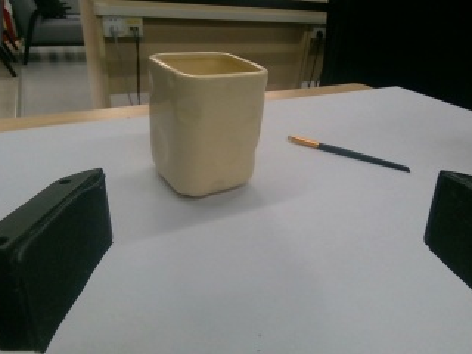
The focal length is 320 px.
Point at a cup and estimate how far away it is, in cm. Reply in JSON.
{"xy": [207, 93], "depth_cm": 23.6}
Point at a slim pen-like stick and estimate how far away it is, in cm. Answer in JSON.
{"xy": [300, 140], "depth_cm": 41.7}
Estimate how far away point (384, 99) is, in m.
0.619
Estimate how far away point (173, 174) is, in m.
0.281
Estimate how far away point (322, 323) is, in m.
0.198
